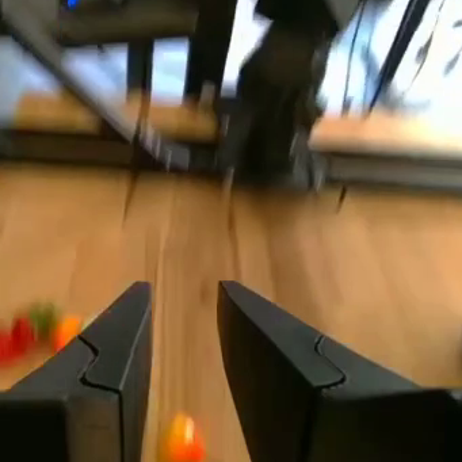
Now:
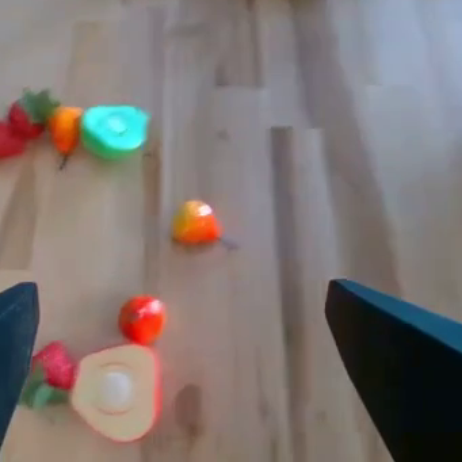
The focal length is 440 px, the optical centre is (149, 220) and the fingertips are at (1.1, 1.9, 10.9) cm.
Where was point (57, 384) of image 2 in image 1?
out of view
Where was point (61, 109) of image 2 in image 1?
[62, 317]
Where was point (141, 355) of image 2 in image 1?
out of view
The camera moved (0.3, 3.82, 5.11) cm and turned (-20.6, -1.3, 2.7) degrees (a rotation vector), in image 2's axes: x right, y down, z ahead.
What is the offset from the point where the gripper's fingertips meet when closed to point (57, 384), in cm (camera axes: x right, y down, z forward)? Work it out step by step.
Match in image 1: out of view, so can't triangulate
Estimated depth: about 26.4 cm
Right of the camera = (x - centre x) * depth / focal length = (57 - 149) * 26.4 / 440 = -5.5 cm
Down from the camera = (y - centre y) * depth / focal length = (384 - 220) * 26.4 / 440 = 9.8 cm
Offset = (right, down, depth) - fingertips = (-5.5, 9.8, 26.4) - (1.1, 1.9, 10.9) = (-6.6, 7.9, 15.5) cm
Is that point where the fingertips would close? no
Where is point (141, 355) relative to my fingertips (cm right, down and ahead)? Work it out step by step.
Match in image 1: out of view, so can't triangulate
Estimated depth: about 26.7 cm
Right of the camera = (x - centre x) * depth / focal length = (141 - 149) * 26.7 / 440 = -0.5 cm
Down from the camera = (y - centre y) * depth / focal length = (355 - 220) * 26.7 / 440 = 8.2 cm
Offset = (right, down, depth) - fingertips = (-0.5, 8.2, 26.7) - (1.1, 1.9, 10.9) = (-1.6, 6.3, 15.8) cm
Is that point where the fingertips would close? no
